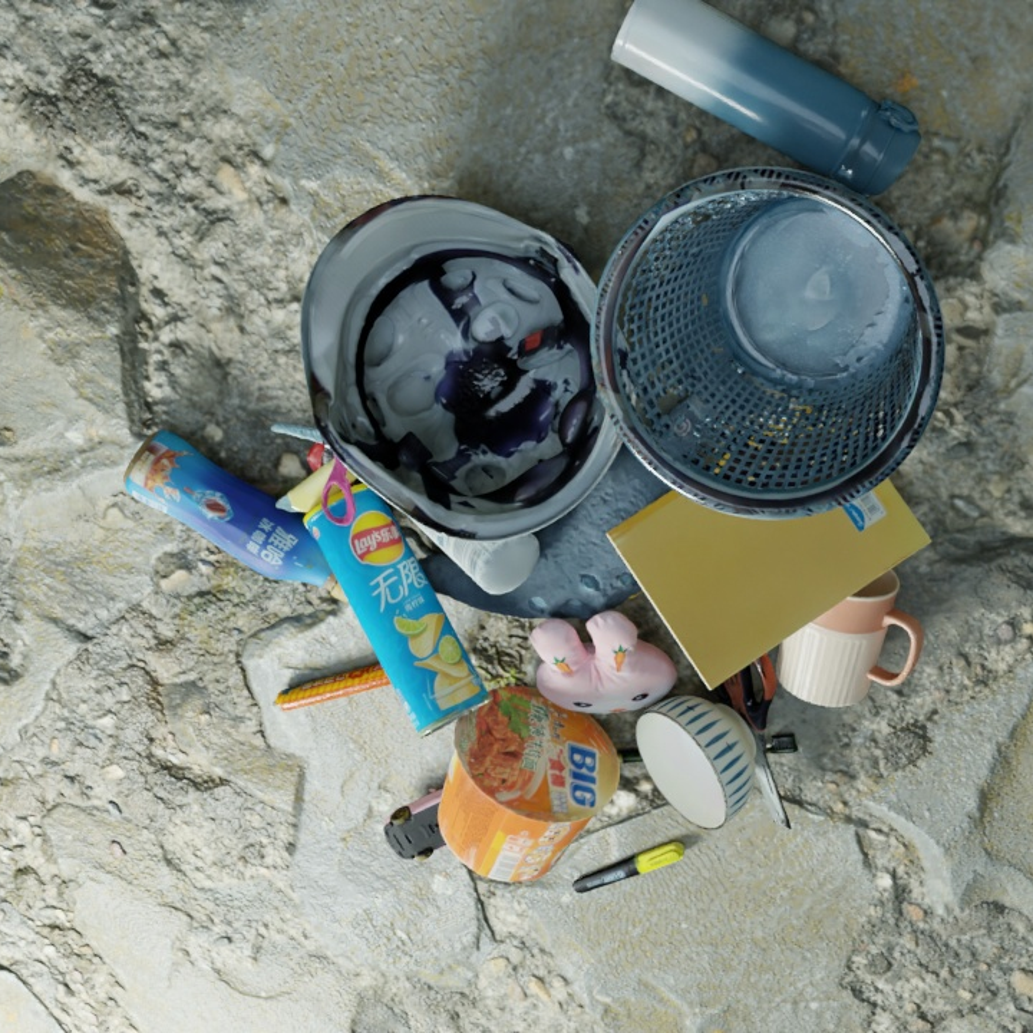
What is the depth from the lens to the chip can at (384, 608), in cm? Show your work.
Edge pixels: (331, 486), (456, 717)
Physical size across the view ≈ 22.1 cm
Size in the image = √((456 - 331)² + (717 - 486)²) = 263 px
Focal length ≈ 1320 px
Distance = focal length × physical size / size in the image = 1320 × 22.1 / 263 = 110.9 cm
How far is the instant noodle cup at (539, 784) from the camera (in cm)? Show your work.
Edge pixels: (594, 718), (466, 867)
Physical size across the view ≈ 17.3 cm
Size in the image = √((594 - 466)² + (867 - 718)²) = 196 px
Distance = focal length × physical size / size in the image = 1320 × 17.3 / 196 = 116.5 cm
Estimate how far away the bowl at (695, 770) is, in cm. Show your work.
Edge pixels: (698, 696), (698, 826)
Physical size across the view ≈ 11.2 cm
Size in the image = 826 - 696 = 130 px
Distance = focal length × physical size / size in the image = 1320 × 11.2 / 130 = 113.7 cm
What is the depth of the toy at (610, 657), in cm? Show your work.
Edge pixels: (535, 671), (677, 671)
Physical size across the view ≈ 12.0 cm
Size in the image = 677 - 535 = 142 px
Distance = focal length × physical size / size in the image = 1320 × 12.0 / 142 = 111.5 cm
